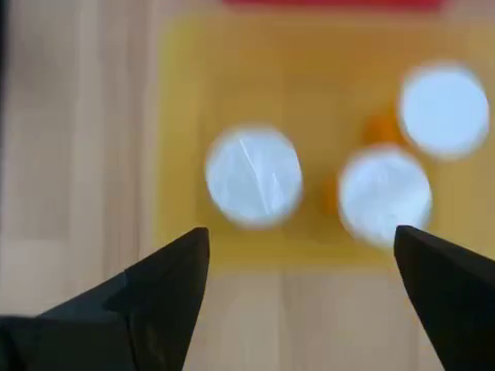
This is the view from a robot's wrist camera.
the large white cap @ column 253, row 164 ahead of fingertips along the gripper's axis	5 centimetres.
alignment offset from the tool axis to the large white cap @ column 253, row 164	Left 2 centimetres / up 1 centimetre.
